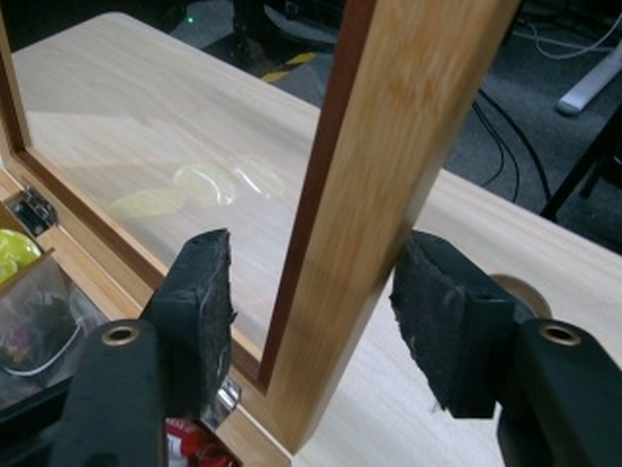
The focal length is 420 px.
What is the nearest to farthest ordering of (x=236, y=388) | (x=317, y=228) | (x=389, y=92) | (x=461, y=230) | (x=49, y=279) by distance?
(x=389, y=92) → (x=317, y=228) → (x=236, y=388) → (x=49, y=279) → (x=461, y=230)

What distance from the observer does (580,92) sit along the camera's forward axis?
4.750 ft

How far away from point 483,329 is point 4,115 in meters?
0.24

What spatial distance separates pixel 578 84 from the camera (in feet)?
4.89

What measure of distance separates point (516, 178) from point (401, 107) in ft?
4.34

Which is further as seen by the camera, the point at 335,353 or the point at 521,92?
the point at 521,92

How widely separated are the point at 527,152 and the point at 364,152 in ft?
4.65

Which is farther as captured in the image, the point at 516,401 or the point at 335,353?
the point at 335,353

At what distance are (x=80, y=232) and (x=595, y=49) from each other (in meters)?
1.99

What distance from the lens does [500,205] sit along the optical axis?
12.91 inches

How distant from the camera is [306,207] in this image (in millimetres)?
103

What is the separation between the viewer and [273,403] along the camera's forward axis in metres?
0.14

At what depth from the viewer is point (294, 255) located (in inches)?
4.40

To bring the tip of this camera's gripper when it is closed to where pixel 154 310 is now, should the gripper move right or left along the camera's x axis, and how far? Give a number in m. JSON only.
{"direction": "left", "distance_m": 0.026}

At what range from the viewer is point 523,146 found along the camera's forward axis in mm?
1334

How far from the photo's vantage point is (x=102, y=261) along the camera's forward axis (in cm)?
19.0

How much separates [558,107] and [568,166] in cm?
26.1

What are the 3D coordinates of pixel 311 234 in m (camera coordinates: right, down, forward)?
(0.000, 0.000, 0.105)

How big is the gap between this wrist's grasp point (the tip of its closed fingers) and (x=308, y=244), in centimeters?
0.7

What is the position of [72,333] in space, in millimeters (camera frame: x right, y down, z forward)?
(-112, 47, 189)

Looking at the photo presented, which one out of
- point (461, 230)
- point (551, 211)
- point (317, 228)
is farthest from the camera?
point (551, 211)

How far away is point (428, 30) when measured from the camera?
0.07m

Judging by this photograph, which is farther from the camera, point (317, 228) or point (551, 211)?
point (551, 211)

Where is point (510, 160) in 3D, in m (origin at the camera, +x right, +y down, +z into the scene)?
(0.586, -0.216, 1.299)

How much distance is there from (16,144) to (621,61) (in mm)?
1891

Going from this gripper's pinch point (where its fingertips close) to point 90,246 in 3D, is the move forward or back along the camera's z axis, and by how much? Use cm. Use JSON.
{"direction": "forward", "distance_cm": 8.0}

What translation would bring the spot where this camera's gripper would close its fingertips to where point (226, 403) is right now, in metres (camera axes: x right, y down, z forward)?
(-0.032, 0.059, 0.046)
